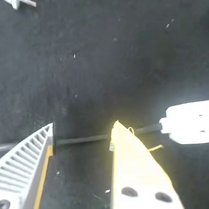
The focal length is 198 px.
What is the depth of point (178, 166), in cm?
15.9
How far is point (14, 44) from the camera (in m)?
0.165
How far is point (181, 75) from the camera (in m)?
0.170
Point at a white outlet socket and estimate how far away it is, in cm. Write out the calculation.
Pixel: (193, 122)
Opposite edges: (188, 103), (193, 143)
Size in pixels = √((193 - 188)² + (143 - 103)²) = 40 px
Real size ≈ 3.1 cm
Depth = focal length · real size / size in pixels = 198 · 3.1 / 40 = 15.3 cm
